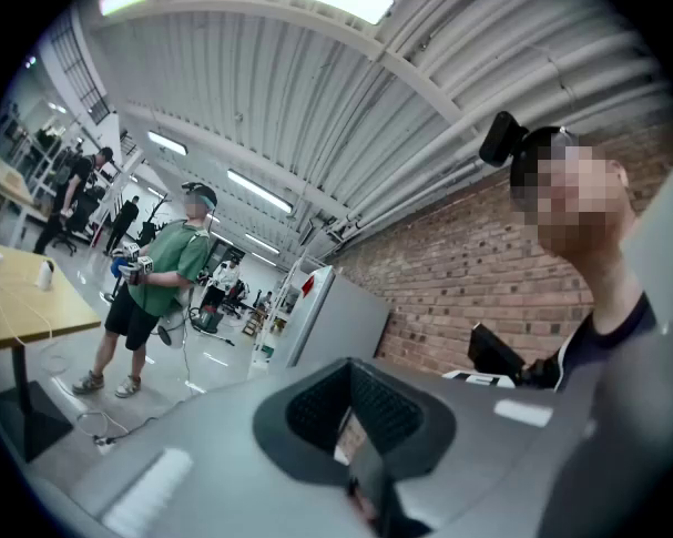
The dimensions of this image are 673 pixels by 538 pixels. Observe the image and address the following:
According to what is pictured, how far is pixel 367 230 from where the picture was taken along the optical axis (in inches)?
100.79

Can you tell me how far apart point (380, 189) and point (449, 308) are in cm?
124.2

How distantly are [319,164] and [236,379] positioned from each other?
3.011 meters

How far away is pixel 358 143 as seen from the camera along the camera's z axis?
60.38 inches

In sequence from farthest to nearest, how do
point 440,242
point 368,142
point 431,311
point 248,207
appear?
point 248,207
point 368,142
point 440,242
point 431,311

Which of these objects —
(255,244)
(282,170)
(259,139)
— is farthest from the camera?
(255,244)

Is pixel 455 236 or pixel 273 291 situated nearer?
pixel 455 236

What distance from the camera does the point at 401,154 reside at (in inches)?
57.01

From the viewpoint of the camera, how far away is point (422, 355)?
0.801 meters

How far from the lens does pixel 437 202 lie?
1.339m

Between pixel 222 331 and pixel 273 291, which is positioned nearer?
pixel 222 331

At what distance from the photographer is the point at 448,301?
0.833 meters

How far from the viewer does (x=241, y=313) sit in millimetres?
4544

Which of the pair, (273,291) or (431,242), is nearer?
(431,242)

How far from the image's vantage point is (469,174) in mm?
1018

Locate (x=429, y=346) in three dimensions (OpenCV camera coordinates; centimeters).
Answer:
(51.4, 43.1, 79.6)

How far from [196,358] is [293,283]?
5.593 feet

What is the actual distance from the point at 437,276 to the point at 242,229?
194.26 inches

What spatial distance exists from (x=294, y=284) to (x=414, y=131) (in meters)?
2.221

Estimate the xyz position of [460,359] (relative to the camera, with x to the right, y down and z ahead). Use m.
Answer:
(0.580, 0.427, 0.608)

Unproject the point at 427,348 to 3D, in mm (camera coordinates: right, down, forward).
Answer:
(502, 444, 798)

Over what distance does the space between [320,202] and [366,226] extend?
0.850m

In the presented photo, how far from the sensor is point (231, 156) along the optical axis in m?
2.124
